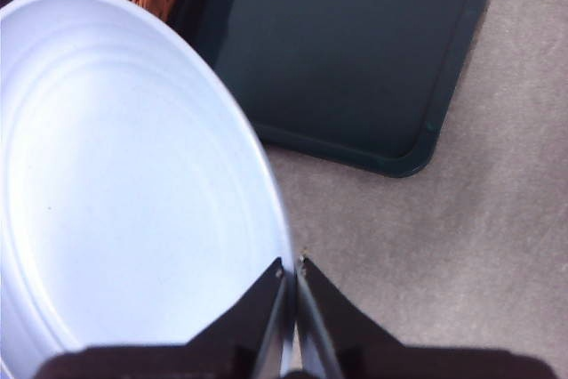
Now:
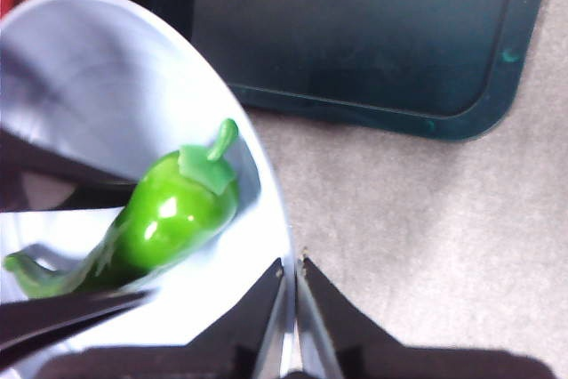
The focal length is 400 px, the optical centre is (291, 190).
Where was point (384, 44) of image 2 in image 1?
[355, 110]
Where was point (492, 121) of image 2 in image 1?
[418, 165]
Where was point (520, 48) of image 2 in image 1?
[438, 122]
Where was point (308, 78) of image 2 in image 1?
[300, 124]
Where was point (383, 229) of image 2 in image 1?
[342, 232]
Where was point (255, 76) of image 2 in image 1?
[262, 118]
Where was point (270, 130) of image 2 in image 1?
[267, 156]
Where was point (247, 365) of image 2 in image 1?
on the gripper
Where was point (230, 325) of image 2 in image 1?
on the gripper
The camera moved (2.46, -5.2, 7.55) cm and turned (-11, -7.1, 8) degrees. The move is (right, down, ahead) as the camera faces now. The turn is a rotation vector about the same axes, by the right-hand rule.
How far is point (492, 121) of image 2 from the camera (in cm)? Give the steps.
Match in image 1: (418, 165)
Lens distortion: small
Corrected for the turn = (418, 165) rotated by (11, 7.1, -8) degrees = (470, 60)
Parallax in y = 60 − 121 = -61 px
Pixels from centre = 60 − 190 = -130 px
Depth = (focal length × move down − pixels from centre × move ahead) ÷ parallax = (400 × (-5.2) − (-130) × 7.55) ÷ (-61) = (-2080 − (-981.5)) ÷ (-61) = -1098.5 ÷ (-61) = 18.0 cm
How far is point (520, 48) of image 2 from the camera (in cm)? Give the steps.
Match in image 1: (438, 122)
Lens distortion: small
Corrected for the turn = (438, 122) rotated by (11, 7.1, -8) degrees = (490, 6)
Parallax in y = 6 − 48 = -42 px
Pixels from centre = 6 − 190 = -184 px
Depth = (focal length × move down − pixels from centre × move ahead) ÷ parallax = (400 × (-5.2) − (-184) × 7.55) ÷ (-42) = (-2080 − (-1389.2)) ÷ (-42) = -690.8 ÷ (-42) = 16.4 cm
